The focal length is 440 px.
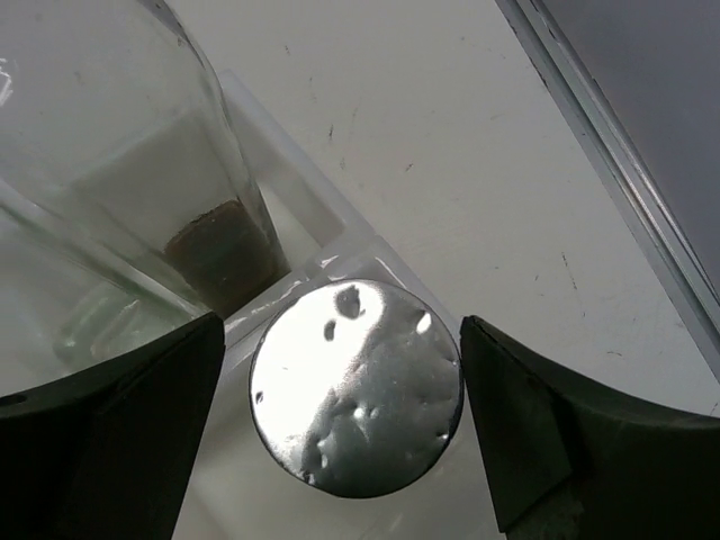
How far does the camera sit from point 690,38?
29.3 cm

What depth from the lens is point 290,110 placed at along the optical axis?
313mm

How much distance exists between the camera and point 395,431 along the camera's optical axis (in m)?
0.108

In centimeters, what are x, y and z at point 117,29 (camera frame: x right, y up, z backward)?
(-5.1, 5.2, -9.1)

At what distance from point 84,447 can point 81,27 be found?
8.1 cm

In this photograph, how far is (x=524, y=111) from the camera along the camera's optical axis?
32.1cm

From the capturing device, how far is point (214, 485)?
239mm

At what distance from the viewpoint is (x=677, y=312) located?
0.925ft

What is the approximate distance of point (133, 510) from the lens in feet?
0.299

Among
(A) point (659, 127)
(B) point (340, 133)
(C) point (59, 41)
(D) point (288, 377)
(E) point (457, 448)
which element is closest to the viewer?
(C) point (59, 41)

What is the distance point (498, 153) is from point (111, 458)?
0.296m

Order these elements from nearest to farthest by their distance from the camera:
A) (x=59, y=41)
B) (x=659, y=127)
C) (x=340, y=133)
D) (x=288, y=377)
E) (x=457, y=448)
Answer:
(x=59, y=41) < (x=288, y=377) < (x=457, y=448) < (x=340, y=133) < (x=659, y=127)

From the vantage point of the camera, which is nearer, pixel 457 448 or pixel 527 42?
pixel 457 448

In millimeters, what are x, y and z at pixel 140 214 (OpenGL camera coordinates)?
(-64, 18, -128)

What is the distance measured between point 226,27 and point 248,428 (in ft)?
0.949

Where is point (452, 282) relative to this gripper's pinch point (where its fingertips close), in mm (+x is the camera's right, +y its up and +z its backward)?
(65, 13, -132)

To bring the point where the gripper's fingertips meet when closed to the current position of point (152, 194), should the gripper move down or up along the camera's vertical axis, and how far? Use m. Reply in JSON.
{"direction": "up", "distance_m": 0.040}

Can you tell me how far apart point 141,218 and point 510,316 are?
22.0 centimetres

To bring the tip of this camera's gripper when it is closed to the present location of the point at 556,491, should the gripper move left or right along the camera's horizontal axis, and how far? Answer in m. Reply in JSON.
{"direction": "right", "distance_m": 0.042}

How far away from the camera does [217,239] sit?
16.6 cm

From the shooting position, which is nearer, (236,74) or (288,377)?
(288,377)

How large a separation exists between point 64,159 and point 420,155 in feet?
0.789

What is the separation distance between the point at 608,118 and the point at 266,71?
0.273 m

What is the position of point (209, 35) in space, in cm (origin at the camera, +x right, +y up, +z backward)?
(-11.3, 18.2, -32.9)

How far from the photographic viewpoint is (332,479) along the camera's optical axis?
10.5cm

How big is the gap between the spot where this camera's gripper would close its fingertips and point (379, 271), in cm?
12.1
